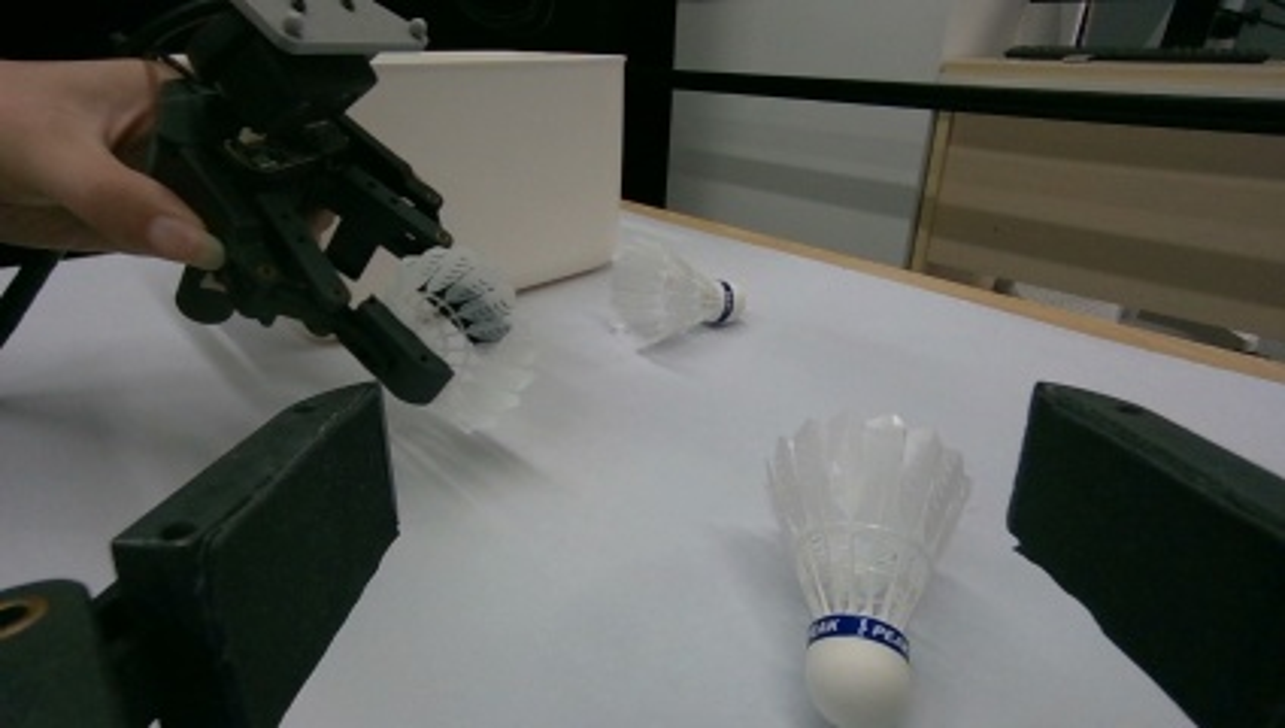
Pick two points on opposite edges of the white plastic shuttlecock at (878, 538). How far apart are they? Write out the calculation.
Actual size ≈ 7.5 cm
Endpoints: (855, 418), (909, 689)
Size in pixels = √((909 − 855)² + (689 − 418)²) = 276 px
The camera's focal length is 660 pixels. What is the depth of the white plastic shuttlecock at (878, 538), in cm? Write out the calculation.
Depth = focal length × actual size / size in pixels = 660 × 7.5 / 276 = 17.9 cm
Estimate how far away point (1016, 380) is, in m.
0.340
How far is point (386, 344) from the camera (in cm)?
22.7
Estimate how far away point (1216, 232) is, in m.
1.115
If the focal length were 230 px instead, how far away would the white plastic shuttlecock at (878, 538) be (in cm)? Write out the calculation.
Depth = focal length × actual size / size in pixels = 230 × 7.5 / 276 = 6.2 cm
